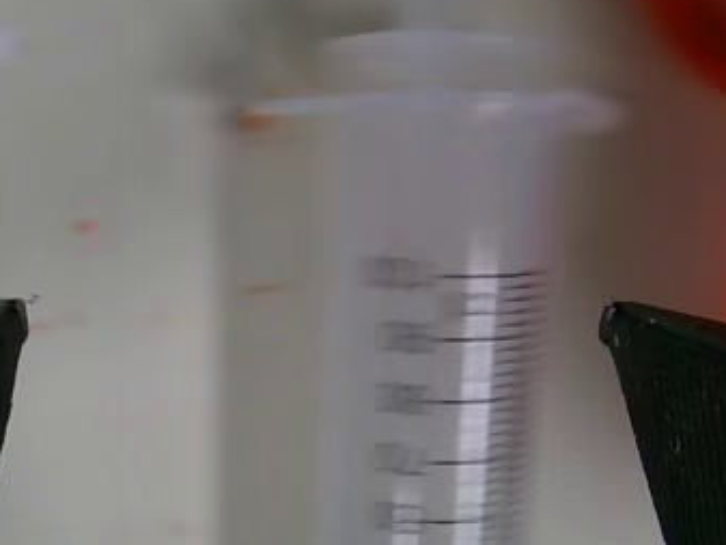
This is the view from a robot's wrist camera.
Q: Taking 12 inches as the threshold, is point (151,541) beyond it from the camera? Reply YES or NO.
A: NO
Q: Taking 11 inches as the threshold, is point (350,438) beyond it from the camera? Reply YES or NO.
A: NO
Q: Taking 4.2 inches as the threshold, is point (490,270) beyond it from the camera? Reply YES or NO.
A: YES
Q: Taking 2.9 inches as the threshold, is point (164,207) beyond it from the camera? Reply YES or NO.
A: YES
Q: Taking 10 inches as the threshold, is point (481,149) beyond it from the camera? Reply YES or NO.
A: NO
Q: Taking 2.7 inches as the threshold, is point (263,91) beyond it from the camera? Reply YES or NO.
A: YES
